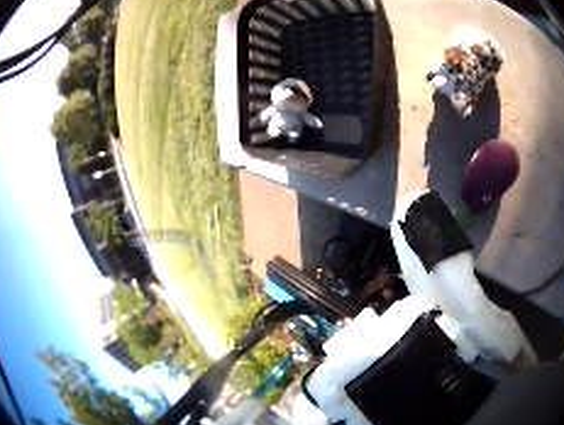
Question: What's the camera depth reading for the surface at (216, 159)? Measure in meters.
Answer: 1.770 meters.

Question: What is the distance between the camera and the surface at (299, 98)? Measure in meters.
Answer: 0.359 meters.

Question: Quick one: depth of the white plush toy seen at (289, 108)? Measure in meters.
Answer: 0.381 meters.

